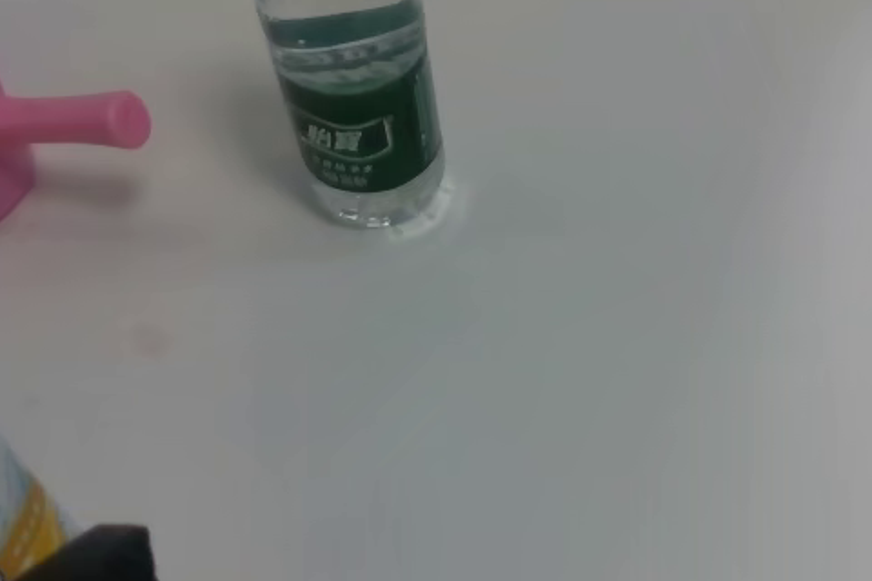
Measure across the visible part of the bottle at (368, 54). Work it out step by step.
Physical span ≈ 5.8 cm
Endpoints: (276, 69), (425, 45)
Apparent span = √((425 − 276)² + (69 − 45)²) = 151 px
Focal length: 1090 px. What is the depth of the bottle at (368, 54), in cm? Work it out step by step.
Distance = focal length × physical span / apparent span = 1090 × 5.8 / 151 = 41.9 cm
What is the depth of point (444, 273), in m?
0.46
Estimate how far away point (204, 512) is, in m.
0.39
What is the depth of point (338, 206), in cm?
47.8
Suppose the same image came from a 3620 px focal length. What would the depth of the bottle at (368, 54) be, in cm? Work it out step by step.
Distance = focal length × physical span / apparent span = 3620 × 5.8 / 151 = 139.0 cm
